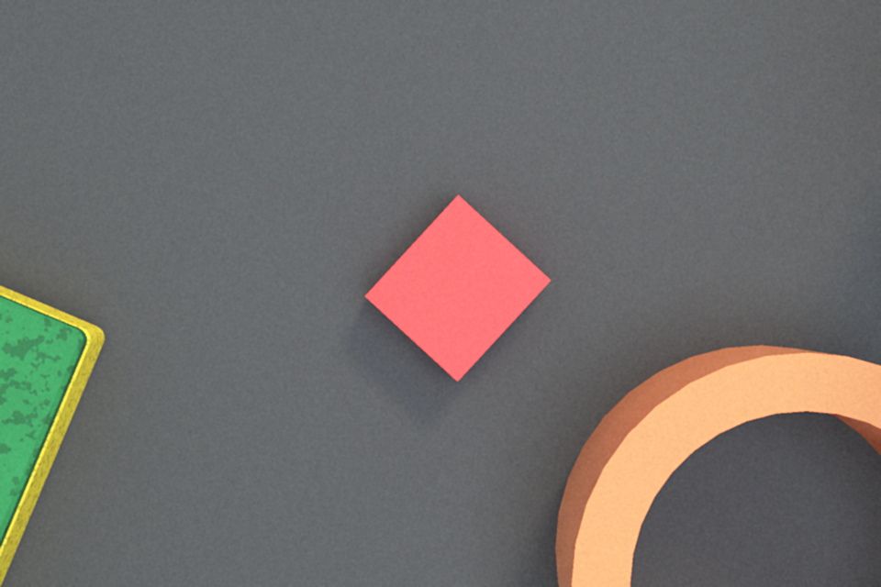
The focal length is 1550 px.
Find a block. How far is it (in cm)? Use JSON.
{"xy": [457, 288], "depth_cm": 36.7}
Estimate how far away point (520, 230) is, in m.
0.38
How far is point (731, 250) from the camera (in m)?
0.38
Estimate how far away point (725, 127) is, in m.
0.38
